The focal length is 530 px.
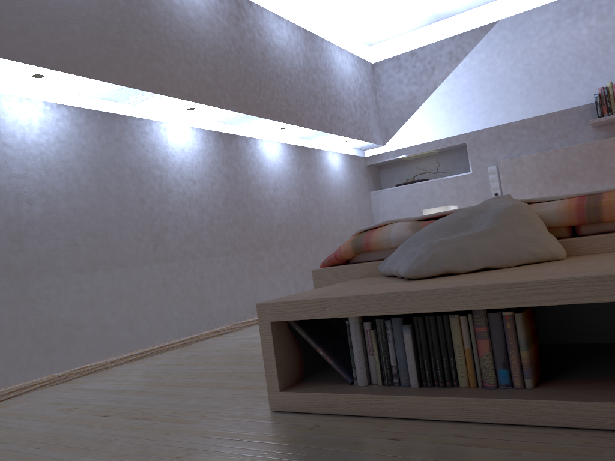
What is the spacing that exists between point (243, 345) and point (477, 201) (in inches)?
113

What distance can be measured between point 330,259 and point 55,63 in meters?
1.49

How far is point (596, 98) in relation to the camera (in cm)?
405

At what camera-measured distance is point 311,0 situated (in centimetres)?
416

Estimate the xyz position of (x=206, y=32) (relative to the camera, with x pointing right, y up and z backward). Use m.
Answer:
(-0.61, 1.20, -3.23)

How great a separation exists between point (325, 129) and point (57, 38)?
230 centimetres

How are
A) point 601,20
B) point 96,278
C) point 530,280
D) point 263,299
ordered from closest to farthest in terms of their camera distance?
point 530,280 < point 96,278 < point 263,299 < point 601,20

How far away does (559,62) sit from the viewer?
438 cm

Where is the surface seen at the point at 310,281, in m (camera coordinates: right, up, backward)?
(0.02, -0.40, -4.21)

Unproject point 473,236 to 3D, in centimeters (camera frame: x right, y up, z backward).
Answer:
(49, -2, -158)

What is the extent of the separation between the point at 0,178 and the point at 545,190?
388cm

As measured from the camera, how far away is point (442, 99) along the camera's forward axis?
4917 millimetres

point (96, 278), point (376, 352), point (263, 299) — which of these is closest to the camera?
point (376, 352)

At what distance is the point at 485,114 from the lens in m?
4.71

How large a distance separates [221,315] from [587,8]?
372 cm

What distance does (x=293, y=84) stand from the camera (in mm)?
3988

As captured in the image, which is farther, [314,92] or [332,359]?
[314,92]

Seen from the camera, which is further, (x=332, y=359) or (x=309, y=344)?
(x=309, y=344)

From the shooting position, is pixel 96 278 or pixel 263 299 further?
pixel 263 299

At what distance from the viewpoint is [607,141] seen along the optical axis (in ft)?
13.5

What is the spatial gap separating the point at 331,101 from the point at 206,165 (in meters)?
1.50

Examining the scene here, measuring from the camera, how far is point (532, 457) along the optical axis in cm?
97

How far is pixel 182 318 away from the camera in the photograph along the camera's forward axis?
3049mm
